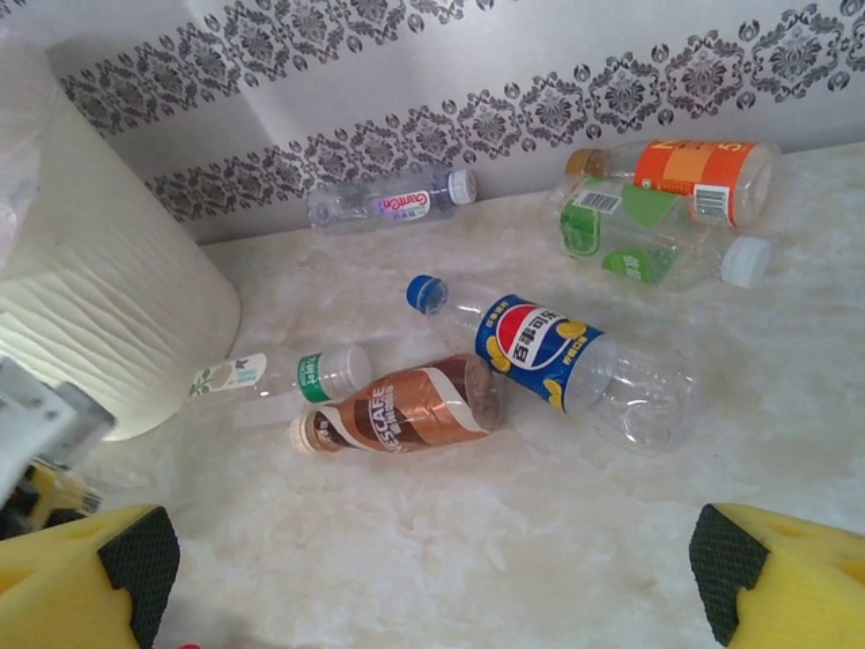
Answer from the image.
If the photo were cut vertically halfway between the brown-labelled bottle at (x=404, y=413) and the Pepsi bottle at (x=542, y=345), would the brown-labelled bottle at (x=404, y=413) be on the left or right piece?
Left

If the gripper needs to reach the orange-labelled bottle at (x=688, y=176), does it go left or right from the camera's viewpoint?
Right

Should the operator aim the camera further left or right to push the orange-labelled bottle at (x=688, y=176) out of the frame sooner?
Left

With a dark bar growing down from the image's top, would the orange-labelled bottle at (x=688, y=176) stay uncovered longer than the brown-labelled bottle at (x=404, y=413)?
No

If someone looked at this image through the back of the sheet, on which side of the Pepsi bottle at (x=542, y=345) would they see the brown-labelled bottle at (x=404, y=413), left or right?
Right

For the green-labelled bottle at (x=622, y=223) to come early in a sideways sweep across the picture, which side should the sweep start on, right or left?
Right

